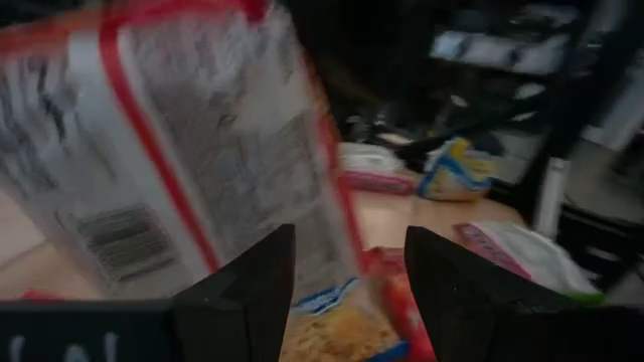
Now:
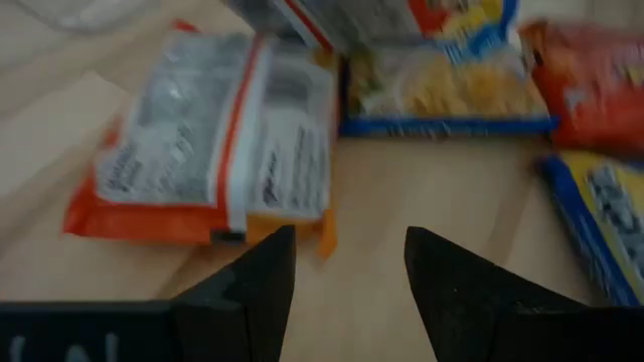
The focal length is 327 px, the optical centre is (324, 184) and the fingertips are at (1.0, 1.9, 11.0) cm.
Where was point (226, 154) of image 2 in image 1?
out of view
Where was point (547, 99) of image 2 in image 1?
[396, 325]
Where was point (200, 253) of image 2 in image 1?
out of view
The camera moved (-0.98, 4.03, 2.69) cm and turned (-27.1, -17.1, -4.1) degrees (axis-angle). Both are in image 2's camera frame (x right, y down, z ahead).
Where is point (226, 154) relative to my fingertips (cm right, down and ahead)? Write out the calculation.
Same point in image 1: out of view, so can't triangulate
Depth ≈ 15.3 cm
Right of the camera = (x − centre x) × depth ÷ focal length = (226 − 324) × 15.3 ÷ 327 = -4.6 cm
Down from the camera = (y − centre y) × depth ÷ focal length = (154 − 184) × 15.3 ÷ 327 = -1.4 cm
From the fingertips = (right, down, depth) − fingertips = (-4.6, -1.4, 15.3) − (1.0, 1.9, 11.0) = (-5.6, -3.3, 4.3) cm
Would closing now pinch that exact spot? no
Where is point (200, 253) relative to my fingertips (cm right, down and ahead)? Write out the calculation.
Same point in image 1: out of view, so can't triangulate
Depth ≈ 16.5 cm
Right of the camera = (x − centre x) × depth ÷ focal length = (200 − 324) × 16.5 ÷ 327 = -6.3 cm
Down from the camera = (y − centre y) × depth ÷ focal length = (253 − 184) × 16.5 ÷ 327 = 3.5 cm
From the fingertips = (right, down, depth) − fingertips = (-6.3, 3.5, 16.5) − (1.0, 1.9, 11.0) = (-7.3, 1.6, 5.5) cm
Would closing now pinch that exact spot? no
